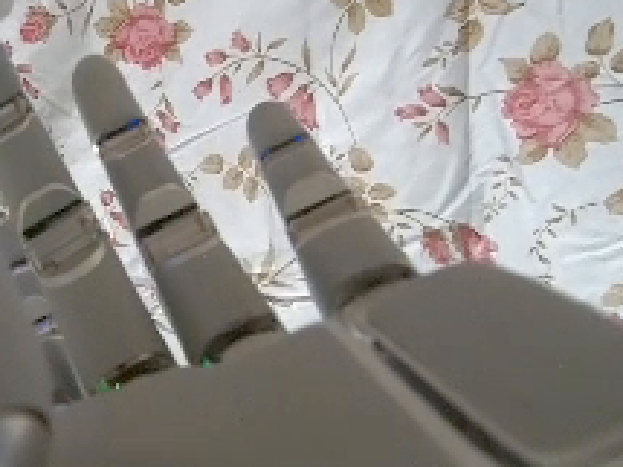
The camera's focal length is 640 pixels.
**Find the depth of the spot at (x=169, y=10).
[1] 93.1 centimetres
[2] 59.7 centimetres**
2

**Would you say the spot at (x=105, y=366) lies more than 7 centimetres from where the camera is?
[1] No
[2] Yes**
2

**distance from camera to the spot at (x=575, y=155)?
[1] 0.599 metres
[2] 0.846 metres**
1

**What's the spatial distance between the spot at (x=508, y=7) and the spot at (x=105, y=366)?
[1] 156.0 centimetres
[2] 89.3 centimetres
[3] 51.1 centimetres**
3

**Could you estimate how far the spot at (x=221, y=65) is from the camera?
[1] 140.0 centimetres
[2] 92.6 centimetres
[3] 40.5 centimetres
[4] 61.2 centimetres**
4

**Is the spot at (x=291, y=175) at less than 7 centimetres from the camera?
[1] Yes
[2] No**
2

